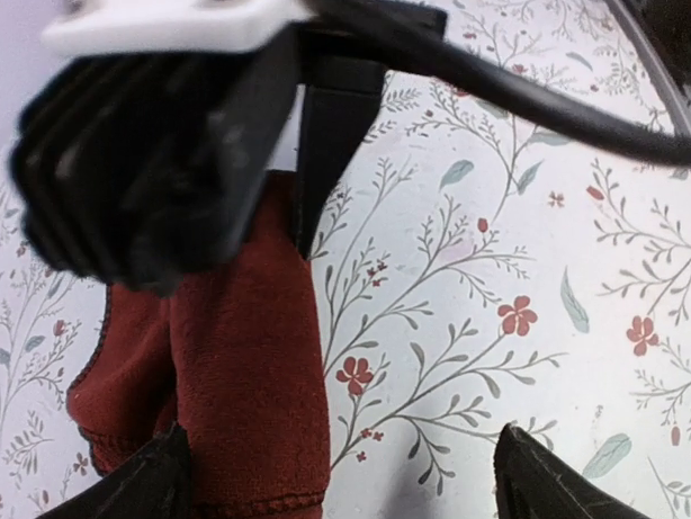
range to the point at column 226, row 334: 117 mm
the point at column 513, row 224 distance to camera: 174 mm
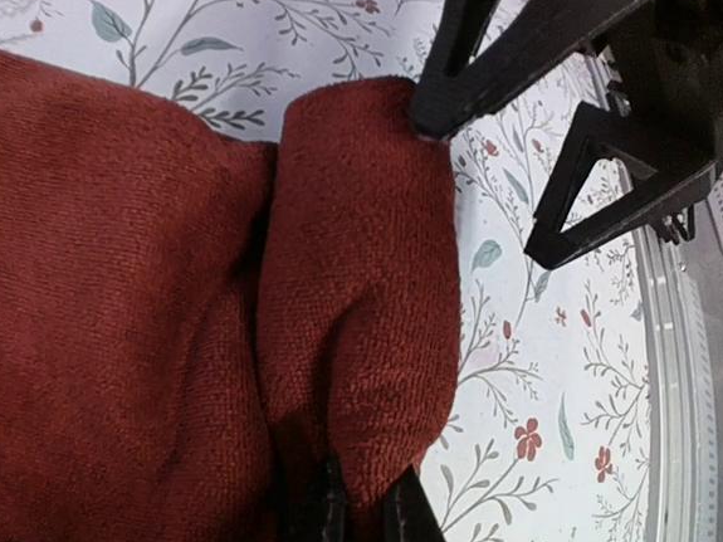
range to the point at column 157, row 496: 82 mm
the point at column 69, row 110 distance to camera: 93 mm
